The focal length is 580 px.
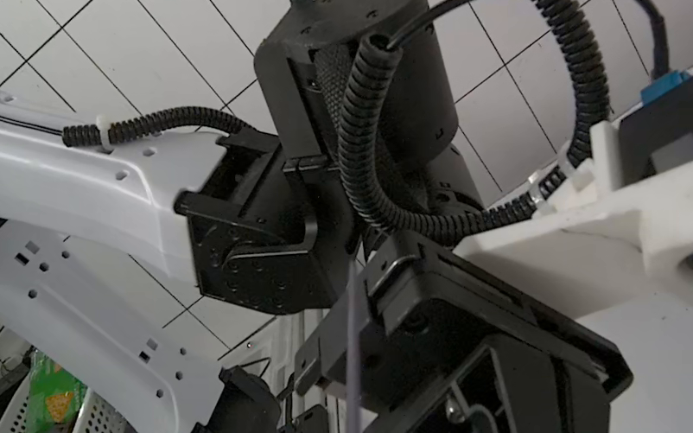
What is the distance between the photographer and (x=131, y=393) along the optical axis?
0.419 m

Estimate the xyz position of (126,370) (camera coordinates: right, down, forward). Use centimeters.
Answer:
(-15.4, 9.9, 41.4)

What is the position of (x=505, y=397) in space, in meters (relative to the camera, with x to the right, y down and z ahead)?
(0.041, 0.044, 0.154)

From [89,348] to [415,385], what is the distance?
11.67 inches

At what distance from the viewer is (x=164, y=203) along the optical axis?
27.6 centimetres

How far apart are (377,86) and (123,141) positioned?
0.192 m

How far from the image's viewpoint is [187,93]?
0.642 m

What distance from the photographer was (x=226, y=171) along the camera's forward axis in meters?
0.292

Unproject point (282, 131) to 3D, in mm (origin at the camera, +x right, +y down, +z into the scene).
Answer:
(-27, -34, 245)

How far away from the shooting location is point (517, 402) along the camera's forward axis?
6.08 inches

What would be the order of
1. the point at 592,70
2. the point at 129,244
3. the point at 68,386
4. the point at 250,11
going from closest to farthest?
the point at 592,70 → the point at 129,244 → the point at 250,11 → the point at 68,386

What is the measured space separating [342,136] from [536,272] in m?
0.070

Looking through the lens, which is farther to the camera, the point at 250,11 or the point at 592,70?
the point at 250,11

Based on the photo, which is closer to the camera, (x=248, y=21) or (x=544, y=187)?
(x=544, y=187)

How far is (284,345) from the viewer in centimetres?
73.2

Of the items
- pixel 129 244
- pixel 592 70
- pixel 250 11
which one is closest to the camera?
pixel 592 70

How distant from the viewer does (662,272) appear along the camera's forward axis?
0.465ft

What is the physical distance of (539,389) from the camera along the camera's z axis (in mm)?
161

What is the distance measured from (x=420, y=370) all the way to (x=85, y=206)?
0.204 meters

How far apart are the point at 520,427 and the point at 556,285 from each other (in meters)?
0.045

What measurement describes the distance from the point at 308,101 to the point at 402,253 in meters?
0.086

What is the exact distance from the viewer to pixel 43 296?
1.261 ft
